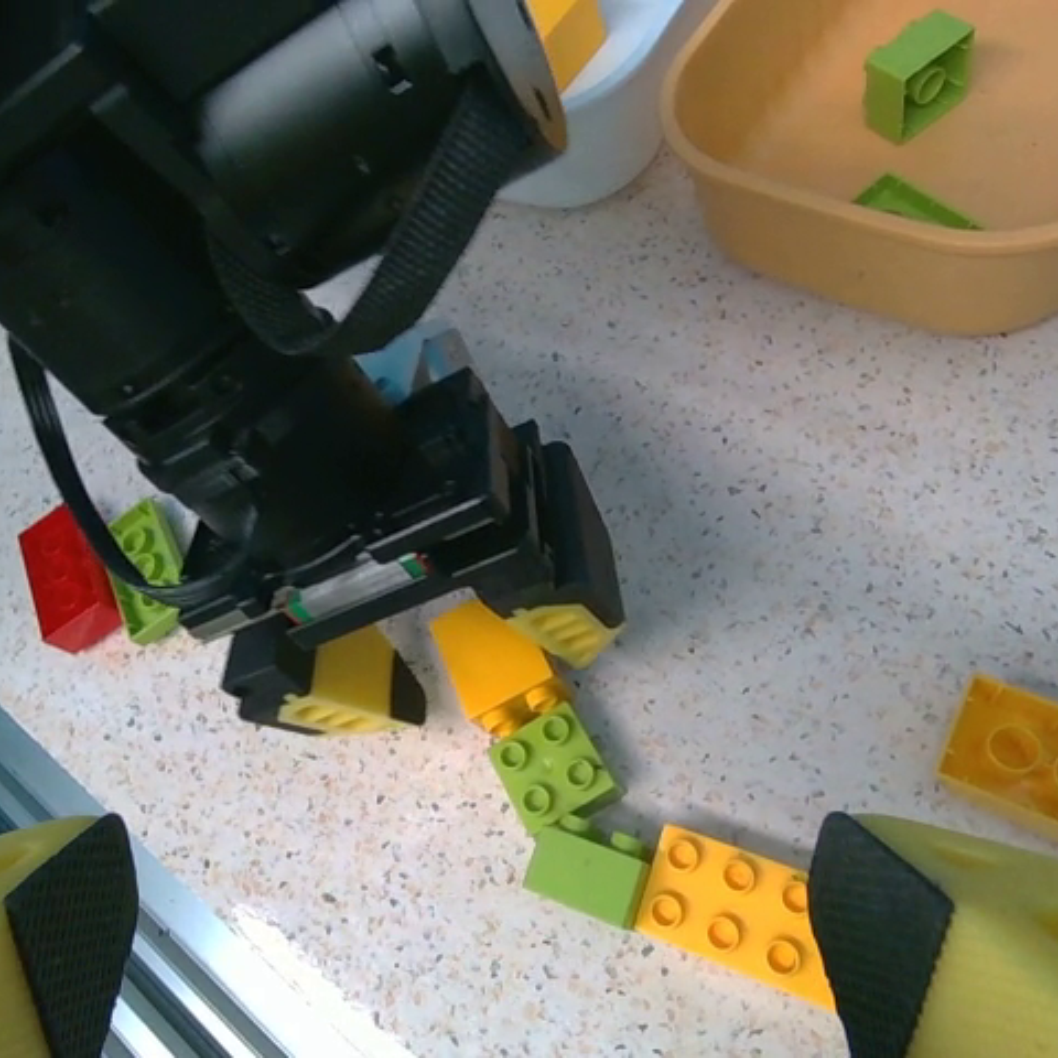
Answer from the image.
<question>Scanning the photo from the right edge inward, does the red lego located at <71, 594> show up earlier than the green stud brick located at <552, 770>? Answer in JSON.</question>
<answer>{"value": "no"}</answer>
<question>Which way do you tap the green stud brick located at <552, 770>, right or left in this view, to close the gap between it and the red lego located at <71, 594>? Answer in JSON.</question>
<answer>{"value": "left"}</answer>
